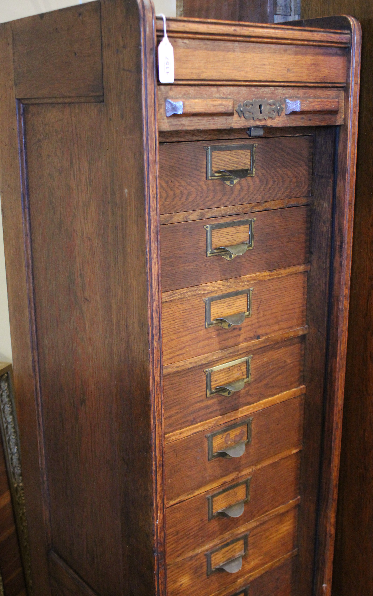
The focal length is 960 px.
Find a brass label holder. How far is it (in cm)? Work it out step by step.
Location: (232, 248)
Edge pixels: (206, 246), (253, 232)
Apparent span = √((253 − 206)² + (246 − 232)²) = 49 px
True span ≈ 8.6 cm
Distance = focal length × true span ÷ apparent span = 960 × 8.6 ÷ 49 = 168.5 cm
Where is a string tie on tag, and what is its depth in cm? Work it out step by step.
Location: (165, 57)
Edge pixels: (162, 14), (167, 82)
Apparent span = √((167 − 162)² + (82 − 14)²) = 68 px
True span ≈ 10.3 cm
Distance = focal length × true span ÷ apparent span = 960 × 10.3 ÷ 68 = 145.4 cm
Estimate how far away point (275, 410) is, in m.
1.873
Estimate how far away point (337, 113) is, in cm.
172.2
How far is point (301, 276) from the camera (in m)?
1.845
